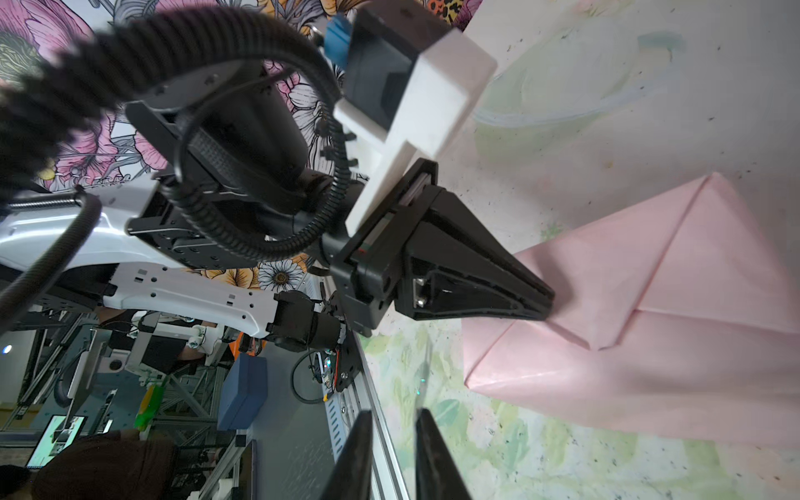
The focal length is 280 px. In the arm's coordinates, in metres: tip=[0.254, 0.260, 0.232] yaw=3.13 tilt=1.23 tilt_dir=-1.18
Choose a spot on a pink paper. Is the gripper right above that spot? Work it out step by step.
Pink paper: pixel (662, 349)
Where the gripper would land: (598, 443)
Gap right in the image ~ 0.071 m
Gap up in the image ~ 0.025 m
Image right, in the arm's axes = (cos(yaw), sin(yaw)) = (cos(3.13), sin(3.13)) = (-1.000, 0.012)
Image up, in the arm's axes = (-sin(yaw), cos(yaw)) = (-0.012, -1.000)
Move = gap right * image right + gap up * image up = 0.071 * (-1.000, 0.012) + 0.025 * (-0.012, -1.000) = (-0.071, -0.024) m
Target = tip + move = (0.254, 0.260) + (-0.071, -0.024) = (0.183, 0.236) m
Distance to move = sqrt((-0.071)**2 + (-0.024)**2) = 0.075 m
Lined up (within 0.02 m)? 0.075 >= 0.02, so no
